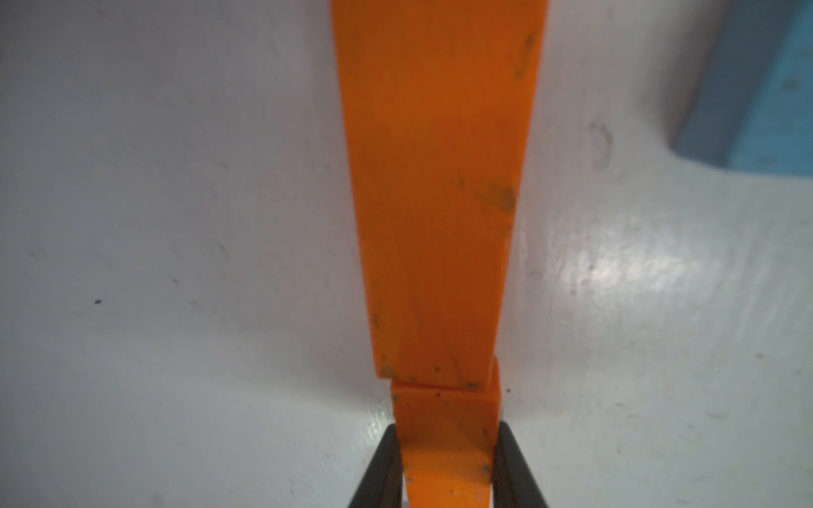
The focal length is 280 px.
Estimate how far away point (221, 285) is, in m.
0.08
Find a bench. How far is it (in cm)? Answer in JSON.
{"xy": [175, 263], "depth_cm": 7.8}
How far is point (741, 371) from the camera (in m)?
0.07
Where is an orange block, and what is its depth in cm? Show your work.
Position in the image: (447, 448)
Opposite edges: (400, 446), (497, 433)
Size in pixels = sqrt((497 - 400)^2 + (446 - 433)^2) = 98 px
Actual size: about 2.7 cm
Depth = focal length * actual size / size in pixels = 280 * 2.7 / 98 = 7.7 cm
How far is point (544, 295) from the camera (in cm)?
6.9
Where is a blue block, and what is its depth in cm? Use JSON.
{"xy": [757, 110], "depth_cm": 4.1}
